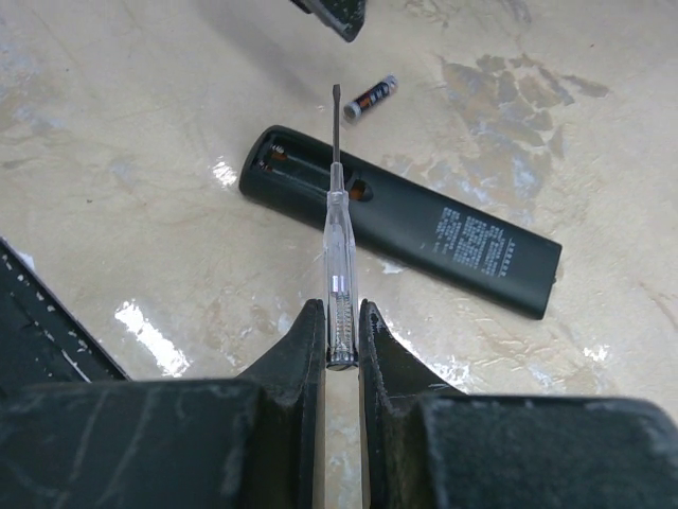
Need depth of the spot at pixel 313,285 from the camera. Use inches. 9.0
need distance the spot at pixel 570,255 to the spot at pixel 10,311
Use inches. 12.1
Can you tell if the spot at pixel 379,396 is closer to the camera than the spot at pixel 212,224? yes
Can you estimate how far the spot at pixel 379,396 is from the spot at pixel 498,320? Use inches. 7.1
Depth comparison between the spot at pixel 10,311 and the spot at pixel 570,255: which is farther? spot at pixel 570,255
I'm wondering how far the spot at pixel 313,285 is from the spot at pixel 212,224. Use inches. 2.6
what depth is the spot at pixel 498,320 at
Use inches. 9.1
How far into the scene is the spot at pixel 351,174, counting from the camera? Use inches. 9.0
